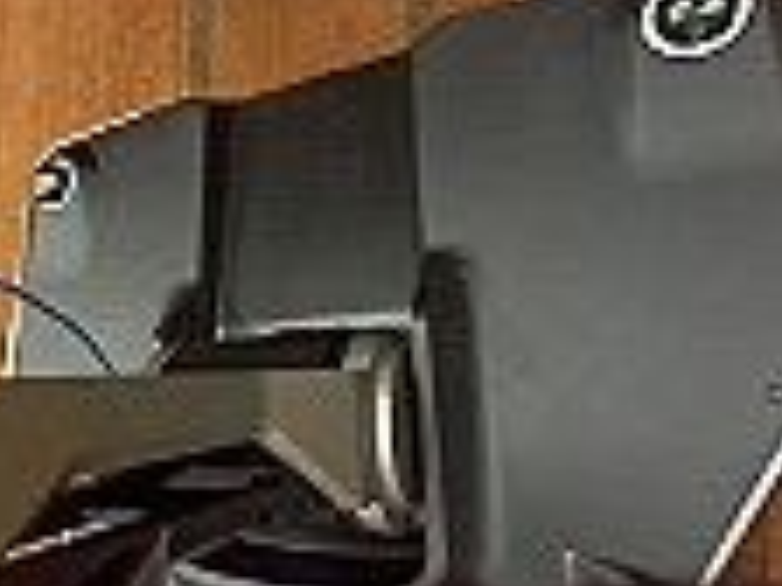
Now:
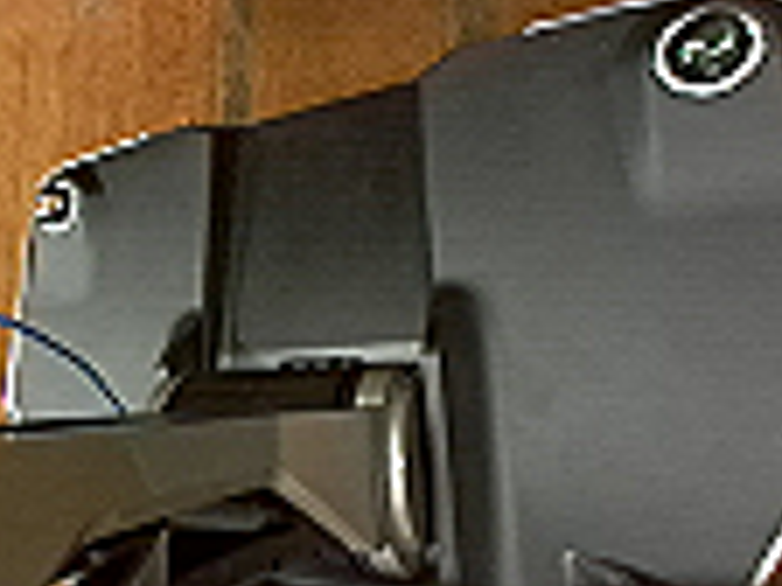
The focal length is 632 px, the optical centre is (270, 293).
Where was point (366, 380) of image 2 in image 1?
[353, 345]
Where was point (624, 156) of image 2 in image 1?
[610, 121]
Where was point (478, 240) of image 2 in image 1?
[466, 207]
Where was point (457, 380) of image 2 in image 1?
[444, 344]
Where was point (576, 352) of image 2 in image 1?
[562, 314]
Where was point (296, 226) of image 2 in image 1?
[289, 199]
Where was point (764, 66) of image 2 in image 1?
[750, 25]
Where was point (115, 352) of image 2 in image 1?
[113, 324]
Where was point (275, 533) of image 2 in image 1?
[263, 486]
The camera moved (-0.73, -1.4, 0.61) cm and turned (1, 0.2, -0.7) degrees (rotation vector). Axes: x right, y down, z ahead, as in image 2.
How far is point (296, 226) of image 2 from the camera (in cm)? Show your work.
Same point in image 1: (289, 199)
Lens distortion: small
With the camera's turn undone = (289, 199) rotated by (-1, -0.2, 0.7) degrees = (288, 210)
Parallax in y = 210 − 226 = -16 px
Pixels from centre = 210 − 293 = -83 px
Depth = (focal length × move down − pixels from centre × move ahead) ÷ parallax = (632 × (-1.4) − (-83) × 0.61) ÷ (-16) = (-884.8 − (-50.63)) ÷ (-16) = -834.17 ÷ (-16) = 52.1 cm
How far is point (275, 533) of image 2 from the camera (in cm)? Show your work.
Same point in image 1: (263, 486)
Lens distortion: small
With the camera's turn undone = (263, 486) rotated by (-1, -0.2, 0.7) degrees = (258, 498)
Parallax in y = 498 − 533 = -35 px
Pixels from centre = 498 − 293 = 205 px
Depth = (focal length × move down − pixels from centre × move ahead) ÷ parallax = (632 × (-1.4) − 205 × 0.61) ÷ (-35) = (-884.8 − 125.05) ÷ (-35) = -1009.85 ÷ (-35) = 28.9 cm
